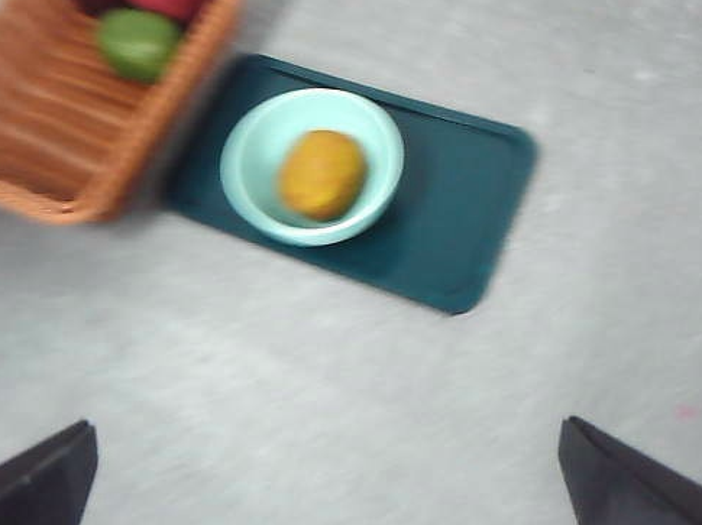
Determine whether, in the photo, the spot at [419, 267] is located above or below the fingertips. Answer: Above
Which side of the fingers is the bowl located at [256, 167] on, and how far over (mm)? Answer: Left by 53 millimeters
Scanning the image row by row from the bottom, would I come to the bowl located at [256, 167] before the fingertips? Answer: No
